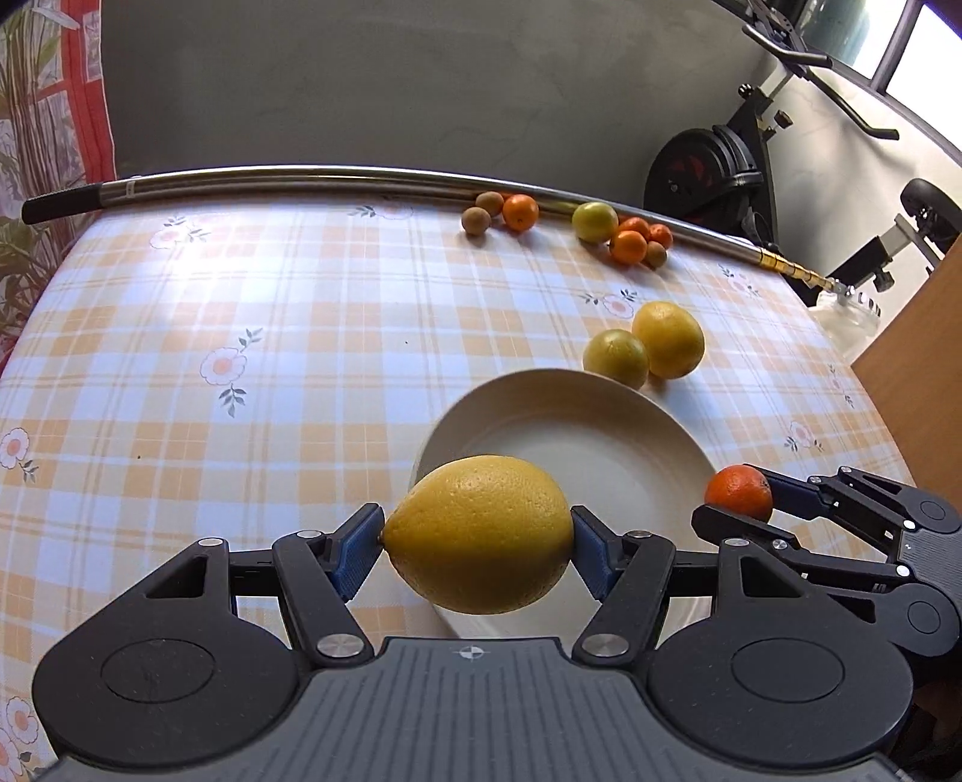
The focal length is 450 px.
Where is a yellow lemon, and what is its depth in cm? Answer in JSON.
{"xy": [482, 536], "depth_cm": 11.7}
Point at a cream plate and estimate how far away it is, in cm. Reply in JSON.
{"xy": [619, 457], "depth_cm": 27.7}
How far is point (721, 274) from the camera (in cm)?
48.7
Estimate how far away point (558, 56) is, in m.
1.044
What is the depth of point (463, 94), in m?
1.126
